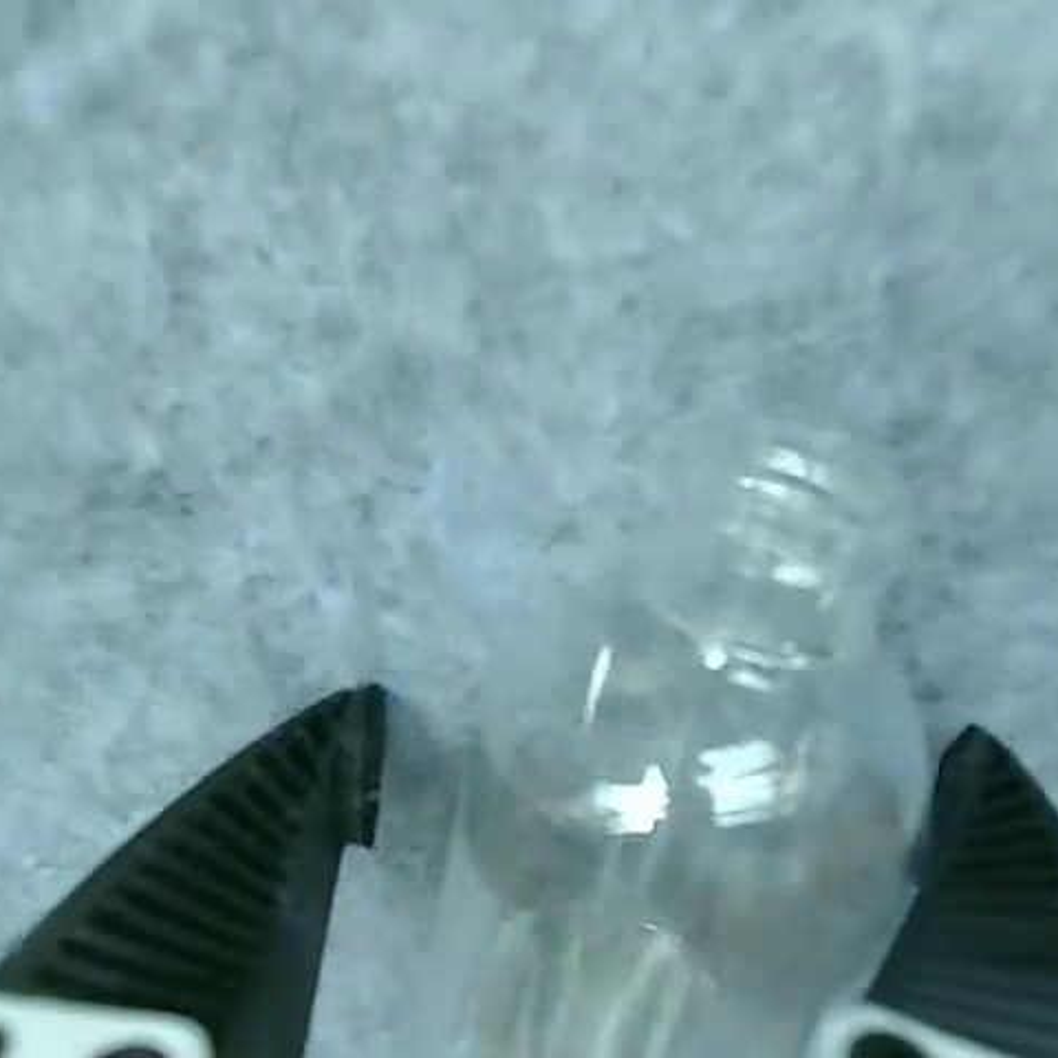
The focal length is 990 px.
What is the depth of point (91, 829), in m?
0.127
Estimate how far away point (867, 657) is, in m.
0.105
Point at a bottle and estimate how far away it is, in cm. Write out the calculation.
Pixel: (697, 781)
Opposite edges: (482, 719), (925, 797)
Size in the image = sqrt((925 - 482)**2 + (797 - 719)**2) = 450 px
Real size ~ 4.9 cm
Depth = focal length * real size / size in the image = 990 * 4.9 / 450 = 10.8 cm
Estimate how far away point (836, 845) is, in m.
0.111
